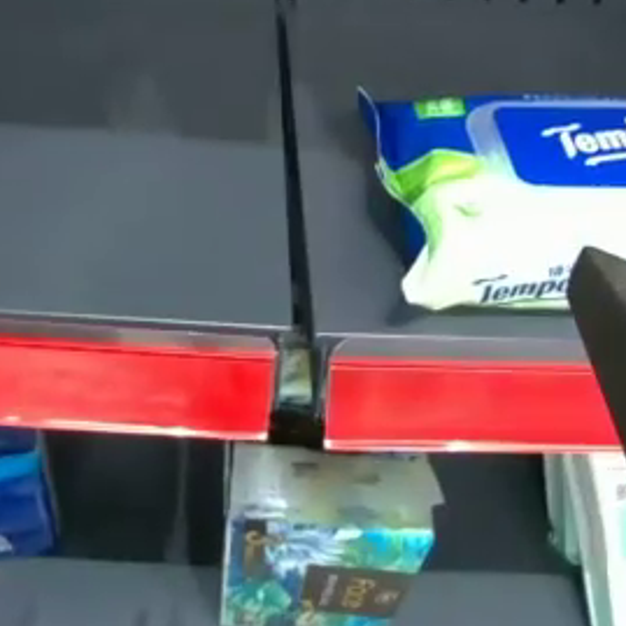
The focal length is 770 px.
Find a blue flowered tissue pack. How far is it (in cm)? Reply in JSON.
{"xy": [329, 534], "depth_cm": 47.1}
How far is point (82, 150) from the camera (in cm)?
37.6
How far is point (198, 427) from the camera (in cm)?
29.2
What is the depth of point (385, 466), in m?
0.490
